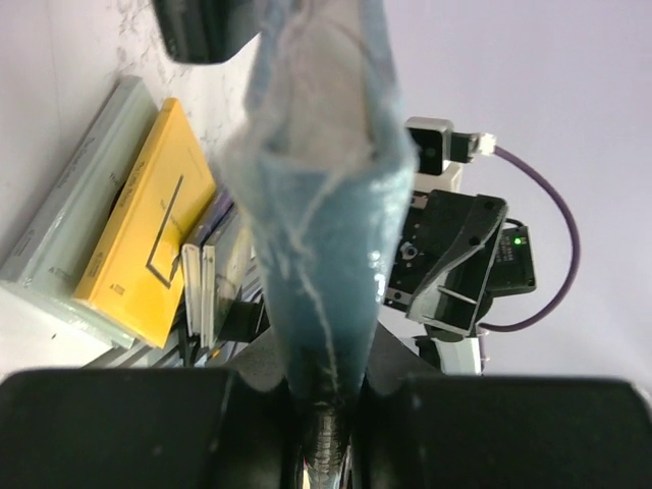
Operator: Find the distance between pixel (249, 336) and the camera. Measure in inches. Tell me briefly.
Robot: Close to 3.8 in.
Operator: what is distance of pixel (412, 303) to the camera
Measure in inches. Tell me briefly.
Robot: 9.1 in.
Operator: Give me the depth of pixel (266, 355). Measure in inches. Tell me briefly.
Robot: Depth: 3.5 in.
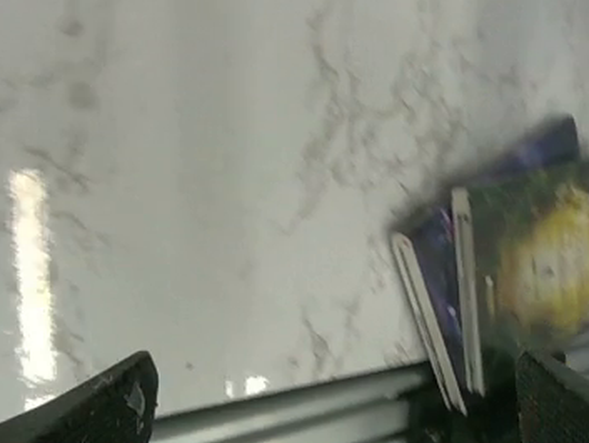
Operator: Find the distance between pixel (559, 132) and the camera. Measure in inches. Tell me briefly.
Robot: Close to 20.8 in.
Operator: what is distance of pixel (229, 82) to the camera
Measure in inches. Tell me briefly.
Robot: 14.5 in.
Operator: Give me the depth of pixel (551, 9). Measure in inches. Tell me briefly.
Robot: Depth: 20.9 in.
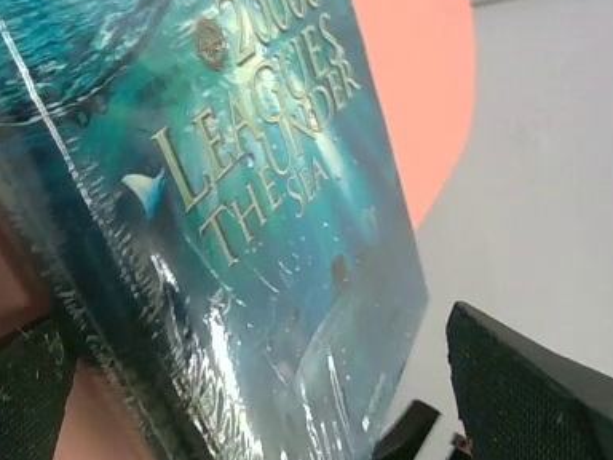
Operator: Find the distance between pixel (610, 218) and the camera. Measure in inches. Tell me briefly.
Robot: Close to 32.2 in.
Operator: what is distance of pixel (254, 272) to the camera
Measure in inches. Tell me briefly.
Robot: 5.9 in.
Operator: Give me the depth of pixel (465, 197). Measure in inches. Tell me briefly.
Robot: Depth: 36.1 in.
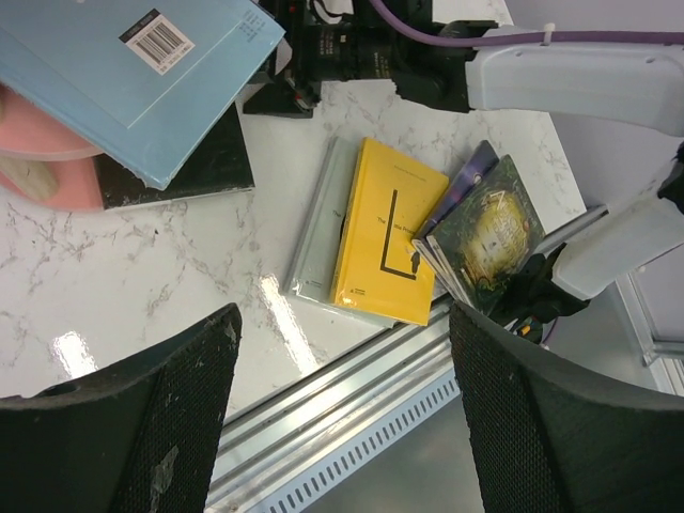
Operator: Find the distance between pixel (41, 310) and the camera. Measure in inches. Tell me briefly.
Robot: Close to 16.3 in.
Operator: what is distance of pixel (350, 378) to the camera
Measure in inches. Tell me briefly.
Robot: 21.1 in.
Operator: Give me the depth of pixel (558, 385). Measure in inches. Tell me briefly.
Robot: Depth: 3.0 in.
